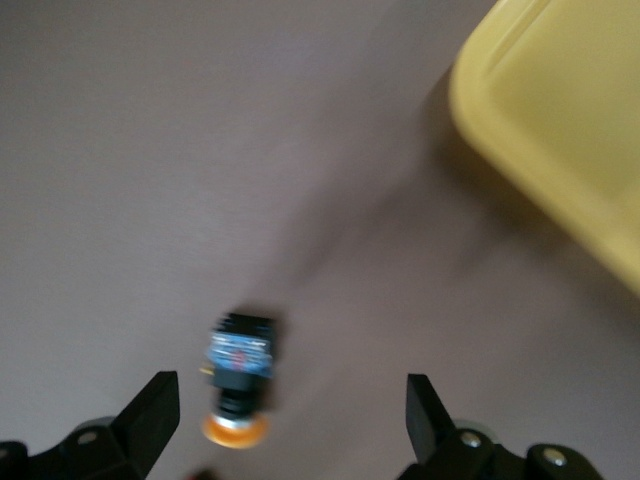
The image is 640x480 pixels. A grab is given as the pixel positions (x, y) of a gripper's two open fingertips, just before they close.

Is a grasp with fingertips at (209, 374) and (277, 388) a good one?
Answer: Yes

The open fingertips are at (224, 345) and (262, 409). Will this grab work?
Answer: No

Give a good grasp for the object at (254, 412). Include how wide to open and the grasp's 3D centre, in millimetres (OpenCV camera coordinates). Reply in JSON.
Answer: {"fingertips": [[205, 371], [282, 385]], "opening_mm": 53, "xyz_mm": [-53, 92, 260]}

